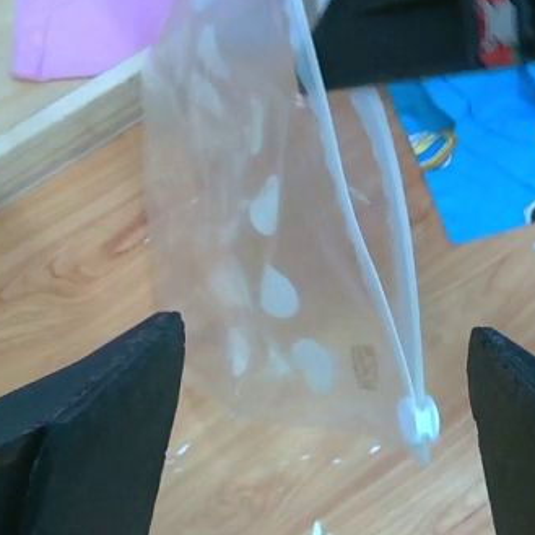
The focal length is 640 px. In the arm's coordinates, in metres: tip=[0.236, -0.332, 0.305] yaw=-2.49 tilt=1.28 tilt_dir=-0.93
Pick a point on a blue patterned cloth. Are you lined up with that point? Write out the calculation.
Blue patterned cloth: pixel (527, 145)
Where the gripper would land if lowered vertically: (305, 459)
Offset right in the image ≈ 0.165 m
Offset up in the image ≈ 0.235 m
Image right, in the arm's axes = (cos(yaw), sin(yaw)) = (cos(-2.49), sin(-2.49)) = (-0.795, -0.606)
Image up, in the arm's axes = (-sin(yaw), cos(yaw)) = (0.606, -0.795)
Move = offset right · image right + offset up · image up = 0.165 · (-0.795, -0.606) + 0.235 · (0.606, -0.795) = (0.011, -0.287) m
New position = tip + move = (0.236, -0.332) + (0.011, -0.287) = (0.247, -0.619) m
Length of the move = √(0.011² + (-0.287)²) = 0.287 m
Lined up (within 0.02 m)? 0.287 ≥ 0.02, so no
